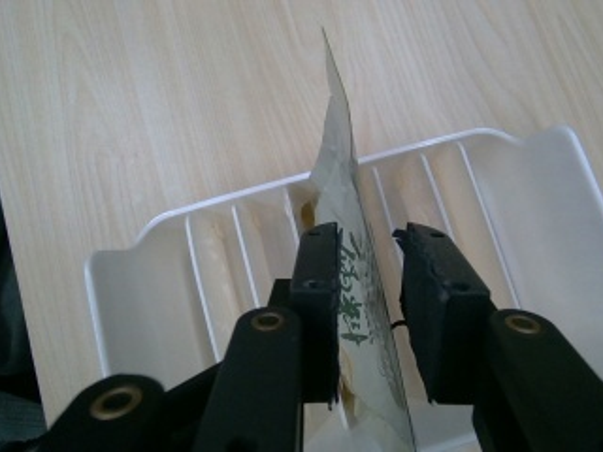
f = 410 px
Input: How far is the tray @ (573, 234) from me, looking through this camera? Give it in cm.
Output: 20.1 centimeters
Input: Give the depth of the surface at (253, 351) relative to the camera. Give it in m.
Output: 0.065 meters
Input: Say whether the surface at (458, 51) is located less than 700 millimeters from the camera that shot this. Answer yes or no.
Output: Yes
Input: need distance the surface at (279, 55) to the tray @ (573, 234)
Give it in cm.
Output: 22.5 centimeters
